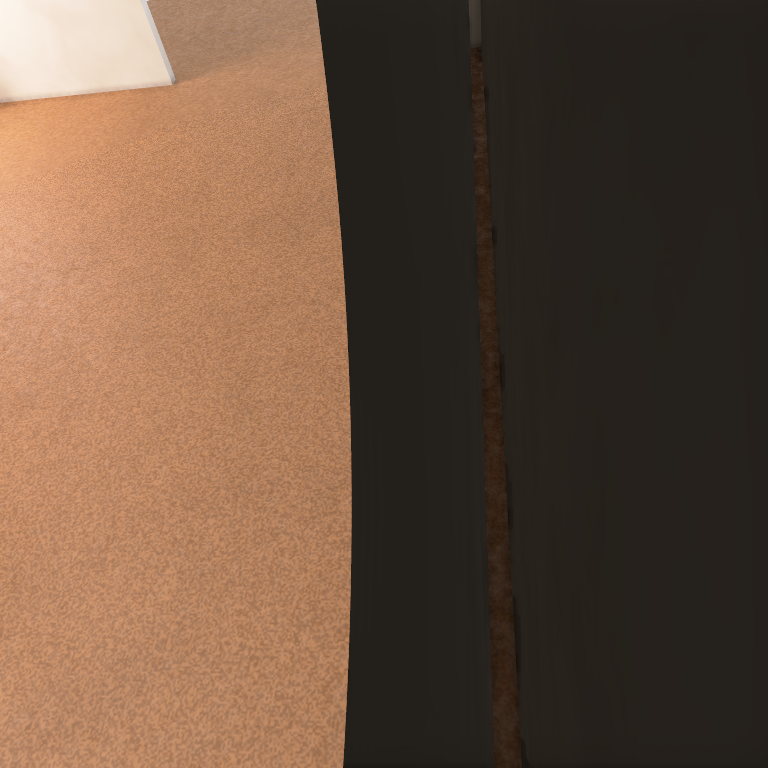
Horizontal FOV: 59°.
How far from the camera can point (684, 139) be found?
0.216m

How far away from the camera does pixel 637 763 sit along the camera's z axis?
1.055 ft

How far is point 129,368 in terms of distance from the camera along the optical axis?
291.1cm

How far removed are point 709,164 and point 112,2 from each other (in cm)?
494.8

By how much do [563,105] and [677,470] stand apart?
0.357 meters

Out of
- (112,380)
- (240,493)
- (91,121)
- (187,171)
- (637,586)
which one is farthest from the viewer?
(91,121)

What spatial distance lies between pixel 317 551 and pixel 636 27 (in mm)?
2116

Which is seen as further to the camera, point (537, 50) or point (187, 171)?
point (187, 171)

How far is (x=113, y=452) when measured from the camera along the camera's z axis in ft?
8.624

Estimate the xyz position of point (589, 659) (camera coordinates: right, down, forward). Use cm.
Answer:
(14.2, 19.0, 46.8)

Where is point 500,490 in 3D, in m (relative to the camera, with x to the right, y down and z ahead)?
(0.394, 0.360, 2.298)

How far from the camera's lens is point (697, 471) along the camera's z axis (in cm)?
21.5

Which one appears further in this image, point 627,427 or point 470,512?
point 627,427

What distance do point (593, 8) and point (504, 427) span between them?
6.394 feet

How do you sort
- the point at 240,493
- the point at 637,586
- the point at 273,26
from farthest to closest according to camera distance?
the point at 273,26 → the point at 240,493 → the point at 637,586

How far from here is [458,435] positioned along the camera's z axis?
0.334 feet

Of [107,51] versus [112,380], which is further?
[107,51]

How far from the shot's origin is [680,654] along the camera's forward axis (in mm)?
241

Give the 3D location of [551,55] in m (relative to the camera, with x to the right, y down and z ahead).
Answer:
(0.140, -0.274, 0.567)

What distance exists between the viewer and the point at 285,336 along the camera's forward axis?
2.908m

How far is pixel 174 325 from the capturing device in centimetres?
304.8

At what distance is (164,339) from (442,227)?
3085mm

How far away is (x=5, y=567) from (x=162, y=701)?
0.814m
